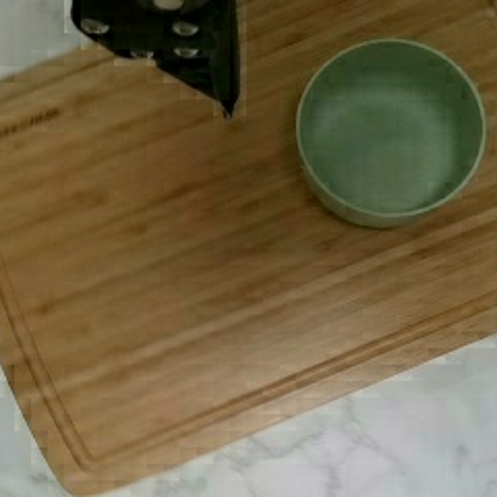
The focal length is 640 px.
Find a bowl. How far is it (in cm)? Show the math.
Location: (390, 108)
Edges: (302, 160), (479, 101)
Size in the image = sqrt((479 - 302)^2 + (160 - 101)^2) = 187 px
Physical size ≈ 11.6 cm
Distance = focal length * physical size / size in the image = 640 * 11.6 / 187 = 39.7 cm
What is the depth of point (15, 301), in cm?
42.1
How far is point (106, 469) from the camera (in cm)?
40.2
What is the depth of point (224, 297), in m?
0.420
